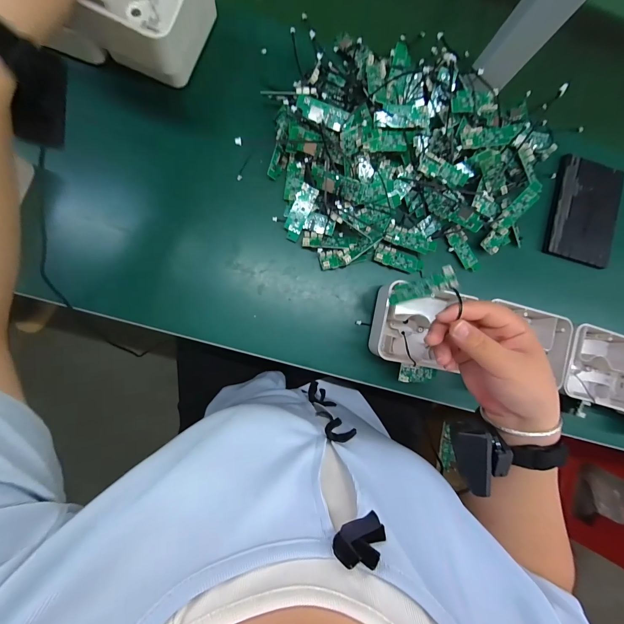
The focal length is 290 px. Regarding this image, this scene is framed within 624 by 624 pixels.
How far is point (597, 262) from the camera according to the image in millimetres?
419

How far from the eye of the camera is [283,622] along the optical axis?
0.151 meters

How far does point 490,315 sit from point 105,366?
0.798 metres

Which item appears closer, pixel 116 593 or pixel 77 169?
pixel 116 593

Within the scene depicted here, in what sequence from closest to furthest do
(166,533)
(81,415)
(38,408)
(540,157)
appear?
(166,533) < (540,157) < (38,408) < (81,415)

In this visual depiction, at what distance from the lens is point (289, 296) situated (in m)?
0.385

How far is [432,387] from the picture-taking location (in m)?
0.412

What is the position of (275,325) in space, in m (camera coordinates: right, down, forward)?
(-0.048, 0.017, 0.383)

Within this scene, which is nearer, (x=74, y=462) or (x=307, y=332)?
(x=307, y=332)

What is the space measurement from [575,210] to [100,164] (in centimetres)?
66.1

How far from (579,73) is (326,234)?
1255mm

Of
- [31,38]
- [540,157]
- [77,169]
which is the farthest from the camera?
[540,157]

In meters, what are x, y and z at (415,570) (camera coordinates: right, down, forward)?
(0.069, 0.172, 0.193)

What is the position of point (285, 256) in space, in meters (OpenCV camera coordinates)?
(-0.035, -0.073, 0.385)

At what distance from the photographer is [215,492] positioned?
7.67 inches

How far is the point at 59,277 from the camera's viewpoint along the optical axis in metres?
0.345

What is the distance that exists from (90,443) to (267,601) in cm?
70.8

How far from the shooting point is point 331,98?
14.41 inches

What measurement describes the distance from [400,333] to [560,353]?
8.48 inches

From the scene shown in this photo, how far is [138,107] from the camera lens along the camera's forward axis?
38.0cm

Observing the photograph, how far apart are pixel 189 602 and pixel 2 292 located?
27.8cm

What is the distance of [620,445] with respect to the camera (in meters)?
0.441
